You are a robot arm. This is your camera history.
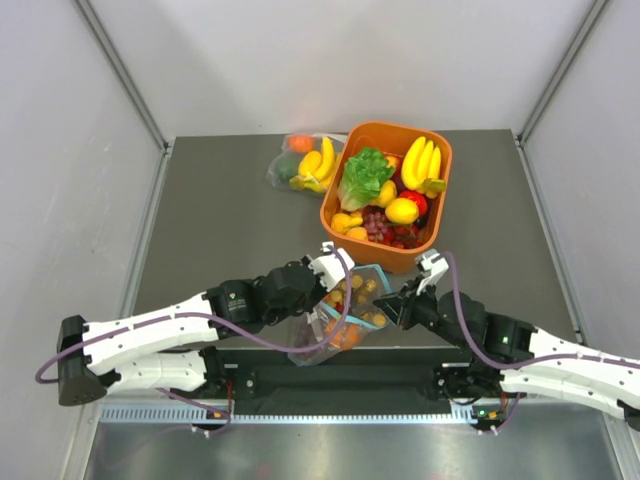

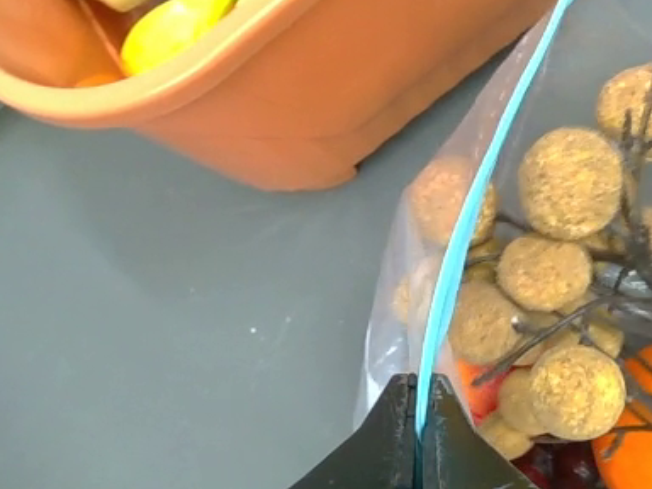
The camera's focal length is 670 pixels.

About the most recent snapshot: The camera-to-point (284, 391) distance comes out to 35 centimetres.
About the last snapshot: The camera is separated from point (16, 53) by 26 centimetres.
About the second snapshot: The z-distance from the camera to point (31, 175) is 44 centimetres.
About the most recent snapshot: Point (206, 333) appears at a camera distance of 38 centimetres.
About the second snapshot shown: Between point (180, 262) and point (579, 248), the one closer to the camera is point (579, 248).
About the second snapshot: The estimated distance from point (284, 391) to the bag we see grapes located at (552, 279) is 22 centimetres.
